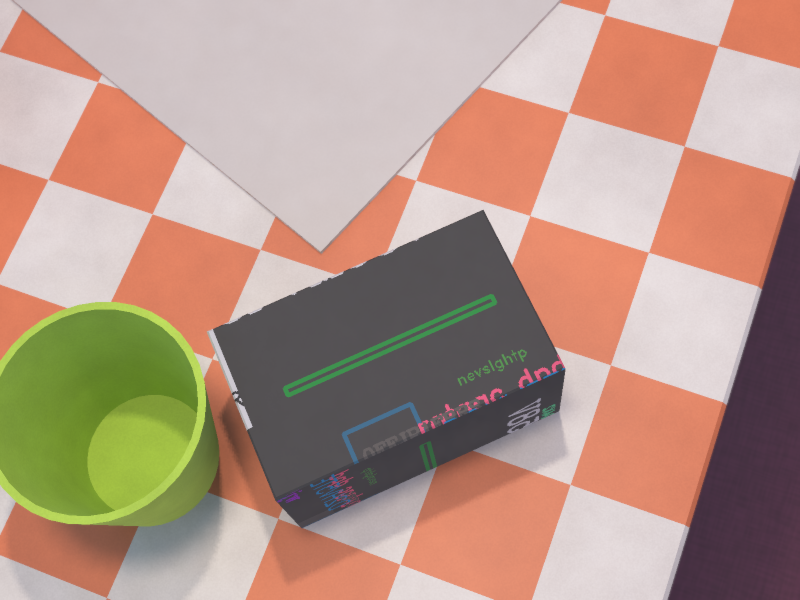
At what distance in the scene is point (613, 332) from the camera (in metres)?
0.53

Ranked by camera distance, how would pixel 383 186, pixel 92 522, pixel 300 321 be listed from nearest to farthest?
pixel 92 522 → pixel 300 321 → pixel 383 186

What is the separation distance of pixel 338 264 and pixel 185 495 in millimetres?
129

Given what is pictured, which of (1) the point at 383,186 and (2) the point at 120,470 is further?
(1) the point at 383,186

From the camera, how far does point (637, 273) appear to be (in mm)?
542

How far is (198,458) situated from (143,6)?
25.4 cm

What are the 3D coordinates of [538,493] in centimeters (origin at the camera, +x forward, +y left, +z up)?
(51.3, -5.7, -8.0)

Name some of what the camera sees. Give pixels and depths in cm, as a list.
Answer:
- box [389,369]: 47.0 cm

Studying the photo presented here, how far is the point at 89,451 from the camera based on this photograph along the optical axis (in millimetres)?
531

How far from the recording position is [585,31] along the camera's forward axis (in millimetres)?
585

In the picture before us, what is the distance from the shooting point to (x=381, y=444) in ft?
1.51

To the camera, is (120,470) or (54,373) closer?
(54,373)

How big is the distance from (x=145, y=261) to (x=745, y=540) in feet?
2.35

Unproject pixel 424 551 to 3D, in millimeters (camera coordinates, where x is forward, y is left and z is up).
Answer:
(509, -10, -103)

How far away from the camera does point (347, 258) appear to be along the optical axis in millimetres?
556

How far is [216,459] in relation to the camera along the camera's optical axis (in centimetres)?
51.7

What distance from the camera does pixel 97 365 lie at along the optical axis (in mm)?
506

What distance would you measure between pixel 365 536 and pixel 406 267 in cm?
11.6
